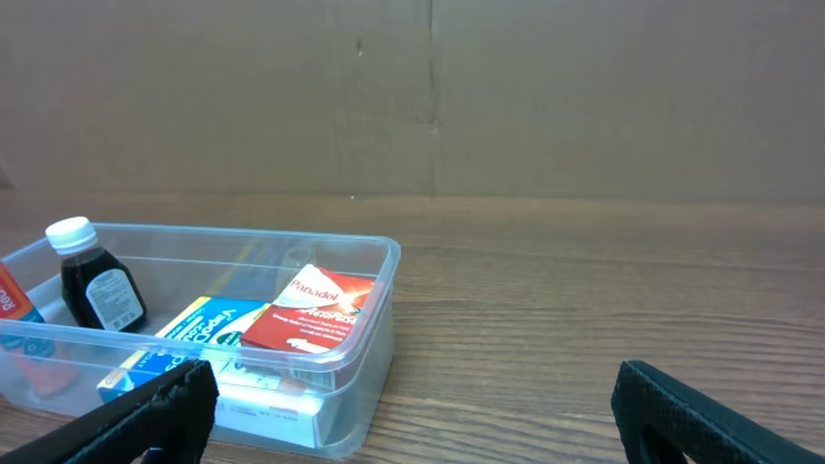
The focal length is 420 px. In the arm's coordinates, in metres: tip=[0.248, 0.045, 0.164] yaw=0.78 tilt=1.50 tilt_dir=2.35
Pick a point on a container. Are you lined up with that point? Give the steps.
Container: pixel (190, 263)
Going straight down, the gripper lands: below the image
Offset right in the image ~ -0.208 m
Offset up in the image ~ 0.252 m
Image right, in the arm's axes = (cos(yaw), sin(yaw)) = (cos(0.78), sin(0.78)) = (0.711, 0.703)
Image up, in the arm's axes = (-sin(yaw), cos(yaw)) = (-0.703, 0.711)
Move = offset right * image right + offset up * image up = -0.208 * (0.711, 0.703) + 0.252 * (-0.703, 0.711) = (-0.325, 0.033) m
New position = tip + move = (0.248, 0.045) + (-0.325, 0.033) = (-0.077, 0.078) m
Length of the move = sqrt((-0.325)**2 + 0.033**2) = 0.327 m
Lined up (within 0.02 m)? 0.327 >= 0.02, so no
